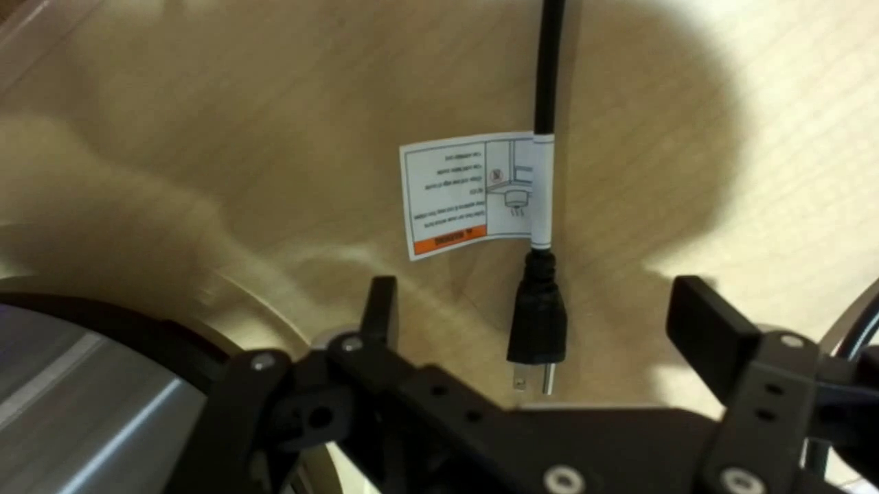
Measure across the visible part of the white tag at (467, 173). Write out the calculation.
Physical size: about 4.4 cm
Edge pixels: (464, 137), (475, 241)
Size in pixels = sqrt((475 - 464)^2 + (241 - 137)^2) = 105 px
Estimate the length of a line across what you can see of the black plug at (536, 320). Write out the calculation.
Physical size: about 2.3 cm
Edge pixels: (513, 317), (566, 324)
Size in pixels = sqrt((566 - 513)^2 + (324 - 317)^2) = 53 px
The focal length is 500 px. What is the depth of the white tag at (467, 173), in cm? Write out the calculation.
Depth = focal length * physical size / size in pixels = 500 * 4.4 / 105 = 21.0 cm
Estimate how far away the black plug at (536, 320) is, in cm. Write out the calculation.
Depth = focal length * physical size / size in pixels = 500 * 2.3 / 53 = 21.7 cm
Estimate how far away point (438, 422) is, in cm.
8.5
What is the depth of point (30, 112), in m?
0.22
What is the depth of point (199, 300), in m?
0.25
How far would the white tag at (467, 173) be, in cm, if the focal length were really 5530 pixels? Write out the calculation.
Depth = focal length * physical size / size in pixels = 5530 * 4.4 / 105 = 231.7 cm
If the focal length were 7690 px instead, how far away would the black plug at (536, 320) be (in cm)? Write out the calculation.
Depth = focal length * physical size / size in pixels = 7690 * 2.3 / 53 = 333.7 cm
